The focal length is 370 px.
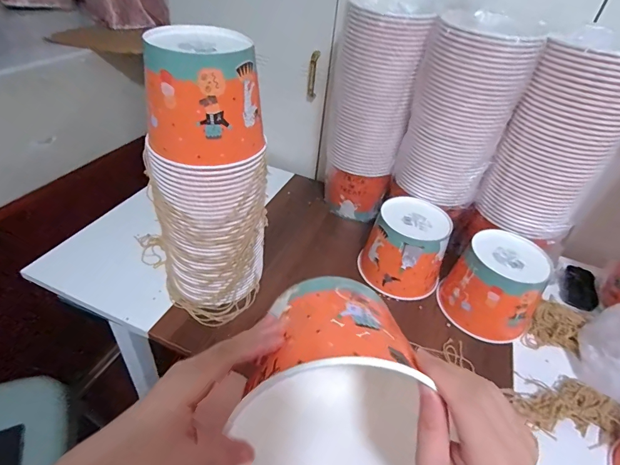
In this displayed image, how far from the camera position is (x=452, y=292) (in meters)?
0.675

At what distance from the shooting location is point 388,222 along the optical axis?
68.4 cm

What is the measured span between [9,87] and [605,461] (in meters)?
1.293

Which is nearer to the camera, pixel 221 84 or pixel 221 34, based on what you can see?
pixel 221 84

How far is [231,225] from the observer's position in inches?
21.63

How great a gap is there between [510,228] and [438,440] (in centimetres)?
56.6

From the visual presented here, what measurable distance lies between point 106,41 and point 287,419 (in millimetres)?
1290

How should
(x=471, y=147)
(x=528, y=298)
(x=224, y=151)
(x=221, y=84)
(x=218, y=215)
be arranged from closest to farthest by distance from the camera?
1. (x=221, y=84)
2. (x=224, y=151)
3. (x=218, y=215)
4. (x=528, y=298)
5. (x=471, y=147)

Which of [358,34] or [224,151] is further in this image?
[358,34]

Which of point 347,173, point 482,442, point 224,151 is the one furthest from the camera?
point 347,173

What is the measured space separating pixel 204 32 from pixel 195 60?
106 millimetres

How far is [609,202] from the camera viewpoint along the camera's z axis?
817 mm

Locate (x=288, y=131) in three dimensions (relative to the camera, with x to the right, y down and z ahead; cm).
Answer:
(-8.7, -40.1, 145.9)

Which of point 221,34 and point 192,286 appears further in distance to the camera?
point 192,286

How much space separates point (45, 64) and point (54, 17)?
0.622 meters

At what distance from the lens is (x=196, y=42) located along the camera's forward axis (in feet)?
1.557

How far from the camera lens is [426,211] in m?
0.701

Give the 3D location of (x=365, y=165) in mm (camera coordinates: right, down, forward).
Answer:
(118, -145, 797)

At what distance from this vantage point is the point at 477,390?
227 millimetres

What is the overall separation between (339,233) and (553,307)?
43.7 centimetres

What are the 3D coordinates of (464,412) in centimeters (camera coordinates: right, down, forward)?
(9.2, 10.7, 22.1)

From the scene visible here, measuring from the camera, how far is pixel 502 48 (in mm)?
581

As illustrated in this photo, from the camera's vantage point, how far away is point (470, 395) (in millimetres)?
223
